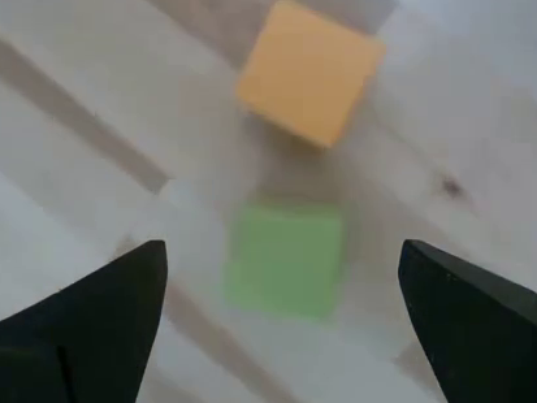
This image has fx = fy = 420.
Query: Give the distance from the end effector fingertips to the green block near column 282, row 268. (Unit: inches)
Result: Approx. 0.1 in
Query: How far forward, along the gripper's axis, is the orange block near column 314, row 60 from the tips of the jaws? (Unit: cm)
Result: Approx. 1.0 cm
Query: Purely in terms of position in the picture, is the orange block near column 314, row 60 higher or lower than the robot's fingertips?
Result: Higher
